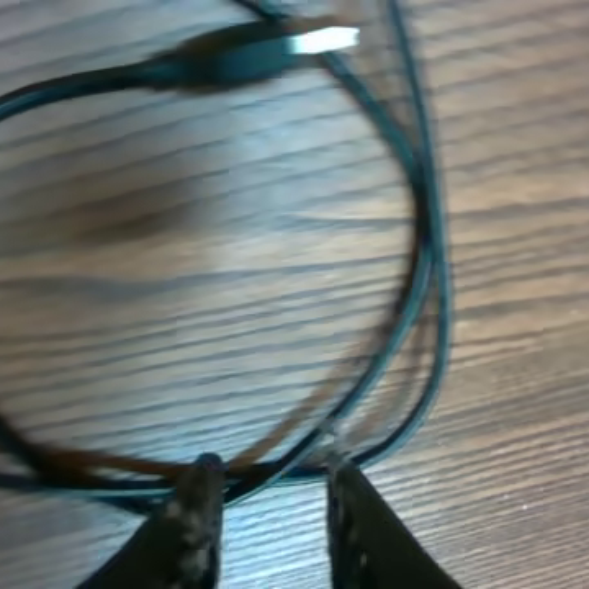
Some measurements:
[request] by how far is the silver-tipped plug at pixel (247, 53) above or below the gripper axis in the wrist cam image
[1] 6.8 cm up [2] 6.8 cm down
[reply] 1
